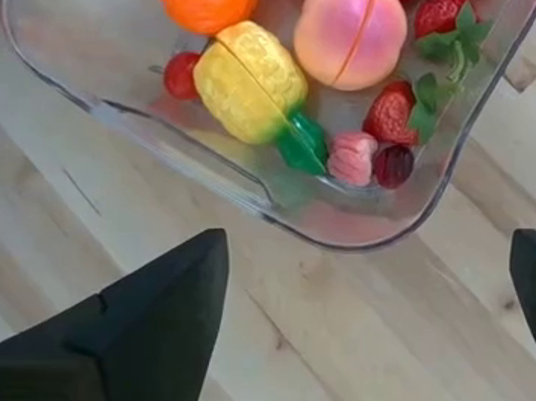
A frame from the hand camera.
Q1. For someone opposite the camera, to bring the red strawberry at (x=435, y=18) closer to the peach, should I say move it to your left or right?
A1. right

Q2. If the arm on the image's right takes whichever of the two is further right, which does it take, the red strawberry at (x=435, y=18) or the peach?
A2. the red strawberry

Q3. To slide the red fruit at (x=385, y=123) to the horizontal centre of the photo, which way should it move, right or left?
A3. left

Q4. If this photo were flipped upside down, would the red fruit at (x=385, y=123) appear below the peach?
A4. no

